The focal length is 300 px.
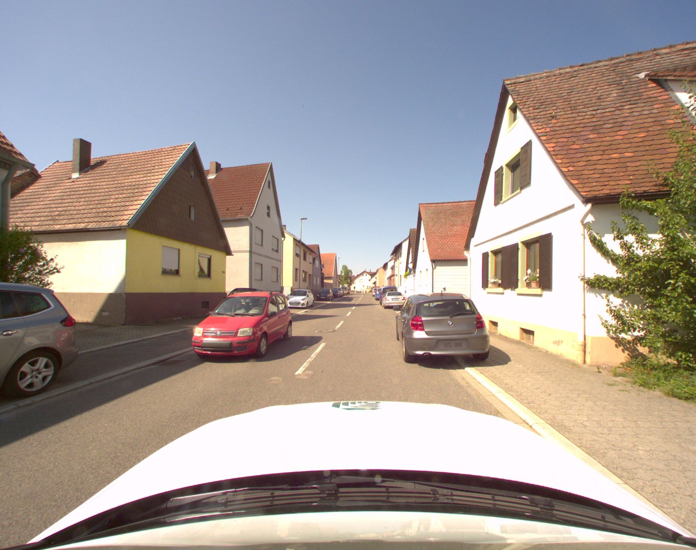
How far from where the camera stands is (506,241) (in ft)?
30.2

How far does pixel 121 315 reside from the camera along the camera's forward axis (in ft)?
35.6

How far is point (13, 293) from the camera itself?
4214mm

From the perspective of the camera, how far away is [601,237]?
5.60 m

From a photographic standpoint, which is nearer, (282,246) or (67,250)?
(67,250)

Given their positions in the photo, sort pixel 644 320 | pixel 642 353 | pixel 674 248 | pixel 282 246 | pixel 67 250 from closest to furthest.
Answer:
pixel 674 248 < pixel 642 353 < pixel 644 320 < pixel 67 250 < pixel 282 246

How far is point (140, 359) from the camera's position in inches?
255

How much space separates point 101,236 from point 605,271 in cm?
1545

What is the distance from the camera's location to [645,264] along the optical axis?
15.3 feet

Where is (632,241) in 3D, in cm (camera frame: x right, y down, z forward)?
(469, -54, 487)

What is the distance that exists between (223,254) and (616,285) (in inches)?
698

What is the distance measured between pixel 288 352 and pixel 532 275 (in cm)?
654

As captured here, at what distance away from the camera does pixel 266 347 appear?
23.9ft

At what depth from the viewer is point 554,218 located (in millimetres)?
6840

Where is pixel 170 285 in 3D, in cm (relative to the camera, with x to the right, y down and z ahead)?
(-789, 48, 1329)

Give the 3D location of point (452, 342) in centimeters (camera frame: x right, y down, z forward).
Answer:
(198, 128, 557)

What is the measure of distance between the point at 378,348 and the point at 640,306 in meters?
5.30

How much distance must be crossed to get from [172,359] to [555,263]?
9104 millimetres

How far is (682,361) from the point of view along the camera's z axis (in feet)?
16.3

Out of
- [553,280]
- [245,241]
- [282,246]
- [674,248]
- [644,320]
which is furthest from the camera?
[282,246]

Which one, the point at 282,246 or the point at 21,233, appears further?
the point at 282,246

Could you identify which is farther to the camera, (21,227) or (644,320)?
(21,227)

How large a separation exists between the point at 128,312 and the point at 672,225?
1516 centimetres
